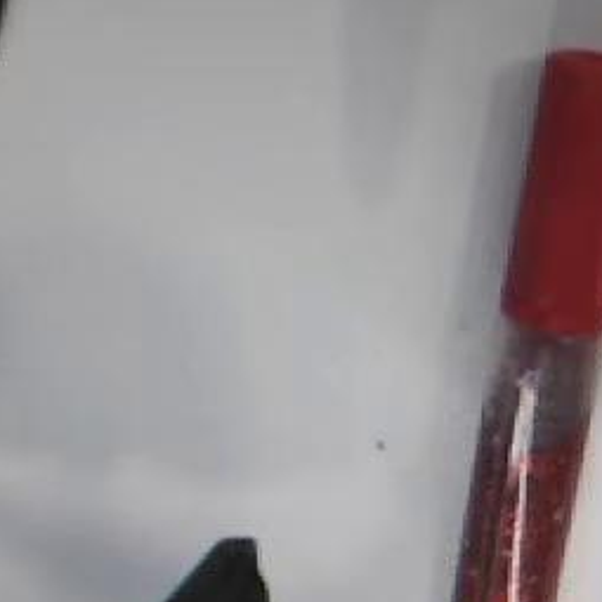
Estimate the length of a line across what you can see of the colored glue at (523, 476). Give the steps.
Actual size ≈ 1.4 cm
Edge pixels: (472, 468), (577, 486)
Size in the image = sqrt((577 - 472)^2 + (486 - 468)^2) = 107 px
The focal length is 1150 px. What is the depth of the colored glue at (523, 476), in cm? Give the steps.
Distance from the camera = focal length * actual size / size in the image = 1150 * 1.4 / 107 = 15.0 cm
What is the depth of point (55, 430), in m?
0.177
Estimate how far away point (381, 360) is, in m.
0.161
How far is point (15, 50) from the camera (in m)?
0.158
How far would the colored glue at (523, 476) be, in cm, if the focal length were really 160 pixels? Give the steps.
Distance from the camera = focal length * actual size / size in the image = 160 * 1.4 / 107 = 2.1 cm
